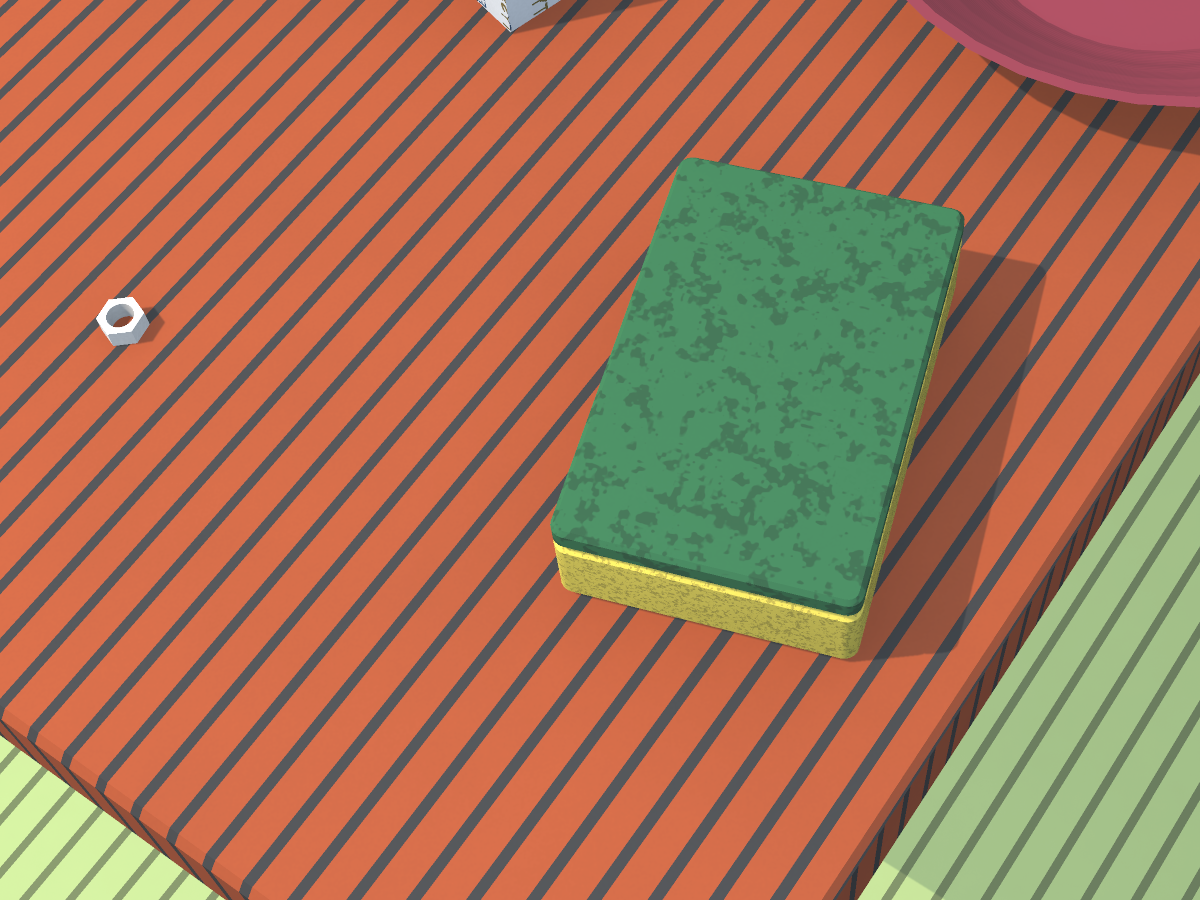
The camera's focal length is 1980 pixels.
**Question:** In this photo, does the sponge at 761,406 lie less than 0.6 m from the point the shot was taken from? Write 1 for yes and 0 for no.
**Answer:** 1

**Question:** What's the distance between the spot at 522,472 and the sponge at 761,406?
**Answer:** About 0.058 m.

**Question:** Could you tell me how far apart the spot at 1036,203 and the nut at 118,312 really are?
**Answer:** About 0.213 m.

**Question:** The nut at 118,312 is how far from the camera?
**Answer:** About 0.456 m.

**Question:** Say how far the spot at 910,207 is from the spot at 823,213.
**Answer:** About 0.019 m.

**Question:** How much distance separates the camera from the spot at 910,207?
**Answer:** About 0.424 m.

